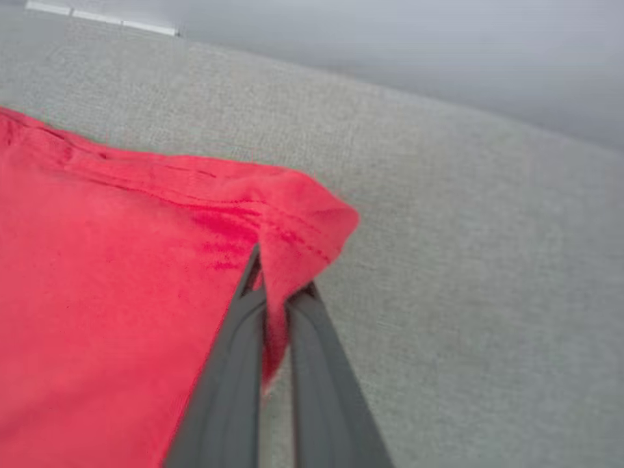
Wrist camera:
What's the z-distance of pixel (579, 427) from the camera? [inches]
Pixel (579, 427) is at a depth of 7.1 in.

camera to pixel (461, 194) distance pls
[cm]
From the viewpoint of this photo, pixel (461, 194) is 20.0 cm away.

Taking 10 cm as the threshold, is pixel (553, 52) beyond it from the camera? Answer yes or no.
Yes

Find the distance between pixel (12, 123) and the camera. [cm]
Relative to the camera, pixel (12, 123) sits at a depth of 19.1 cm.

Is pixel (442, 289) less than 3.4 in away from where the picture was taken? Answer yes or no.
No

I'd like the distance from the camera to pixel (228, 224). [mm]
Pixel (228, 224) is at a depth of 188 mm.

